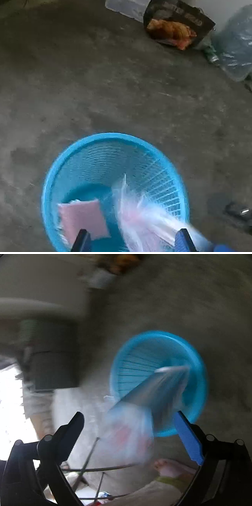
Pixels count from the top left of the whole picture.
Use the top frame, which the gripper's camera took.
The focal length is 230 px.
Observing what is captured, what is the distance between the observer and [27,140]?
540 mm

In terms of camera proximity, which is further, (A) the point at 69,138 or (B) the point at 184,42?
(B) the point at 184,42

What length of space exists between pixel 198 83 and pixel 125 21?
1.400 ft

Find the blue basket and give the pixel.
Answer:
(55, 191)

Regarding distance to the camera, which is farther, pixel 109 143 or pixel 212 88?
pixel 212 88

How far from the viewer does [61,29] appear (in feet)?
2.612

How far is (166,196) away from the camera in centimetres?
41.4

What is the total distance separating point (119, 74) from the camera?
774 mm

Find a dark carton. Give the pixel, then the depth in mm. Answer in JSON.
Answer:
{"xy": [178, 25], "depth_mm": 887}

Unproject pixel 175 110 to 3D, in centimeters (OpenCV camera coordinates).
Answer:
(17.0, -5.8, 79.2)

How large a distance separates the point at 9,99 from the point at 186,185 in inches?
22.32

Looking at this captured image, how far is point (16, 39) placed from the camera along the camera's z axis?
697 mm

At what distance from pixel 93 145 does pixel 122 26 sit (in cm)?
72.0

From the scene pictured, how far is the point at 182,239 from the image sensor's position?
0.101 meters

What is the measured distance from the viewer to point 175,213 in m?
0.383

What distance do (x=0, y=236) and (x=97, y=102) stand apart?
45.0 cm

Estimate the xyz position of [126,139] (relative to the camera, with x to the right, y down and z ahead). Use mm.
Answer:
(0, 25, 412)

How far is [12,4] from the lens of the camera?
2.588ft

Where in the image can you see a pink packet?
[83, 219]

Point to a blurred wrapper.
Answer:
(148, 229)

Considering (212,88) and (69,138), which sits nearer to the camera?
(69,138)
